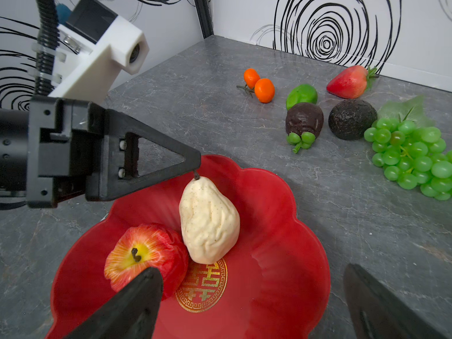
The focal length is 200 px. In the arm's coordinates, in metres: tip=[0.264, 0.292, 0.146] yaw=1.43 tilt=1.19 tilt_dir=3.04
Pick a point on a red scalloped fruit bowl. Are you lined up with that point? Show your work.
Red scalloped fruit bowl: at (272, 303)
Going straight down, the gripper lands at: (262, 310)
Gap right in the picture ≈ 0.009 m
Gap up in the picture ≈ 0.004 m
Picture right, in the arm's axes = (cos(yaw), sin(yaw)) = (cos(1.43), sin(1.43)) = (0.140, 0.990)
Picture up, in the arm's axes = (-sin(yaw), cos(yaw)) = (-0.990, 0.140)
Move = gap right × picture right + gap up × picture up = 0.009 × (0.140, 0.990) + 0.004 × (-0.990, 0.140) = (-0.003, 0.009) m
Goal = tip + move = (0.264, 0.292) + (-0.003, 0.009) = (0.261, 0.301) m
Length of the move = √((-0.003)² + 0.009²) = 0.009 m
Lined up (within 0.02 m)? 0.009 < 0.02, so yes
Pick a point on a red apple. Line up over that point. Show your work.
Red apple: at (150, 245)
Going straight down, the gripper lands at: (262, 310)
Gap right in the picture ≈ -0.098 m
Gap up in the picture ≈ 0.043 m
Picture right, in the arm's axes = (cos(yaw), sin(yaw)) = (cos(1.43), sin(1.43)) = (0.140, 0.990)
Picture up, in the arm's axes = (-sin(yaw), cos(yaw)) = (-0.990, 0.140)
Move = gap right × picture right + gap up × picture up = -0.098 × (0.140, 0.990) + 0.043 × (-0.990, 0.140) = (-0.056, -0.091) m
Goal = tip + move = (0.264, 0.292) + (-0.056, -0.091) = (0.208, 0.201) m
Length of the move = √((-0.056)² + (-0.091)²) = 0.107 m
Lined up before the move (within 0.02 m)? 0.107 ≥ 0.02, so no
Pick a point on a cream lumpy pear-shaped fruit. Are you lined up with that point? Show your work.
Cream lumpy pear-shaped fruit: at (210, 219)
Going straight down, the gripper lands at: (262, 310)
Gap right in the picture ≈ -0.044 m
Gap up in the picture ≈ 0.062 m
Picture right, in the arm's axes = (cos(yaw), sin(yaw)) = (cos(1.43), sin(1.43)) = (0.140, 0.990)
Picture up, in the arm's axes = (-sin(yaw), cos(yaw)) = (-0.990, 0.140)
Move = gap right × picture right + gap up × picture up = -0.044 × (0.140, 0.990) + 0.062 × (-0.990, 0.140) = (-0.068, -0.035) m
Goal = tip + move = (0.264, 0.292) + (-0.068, -0.035) = (0.196, 0.257) m
Length of the move = √((-0.068)² + (-0.035)²) = 0.076 m
Lined up (within 0.02 m)? 0.076 ≥ 0.02, so no
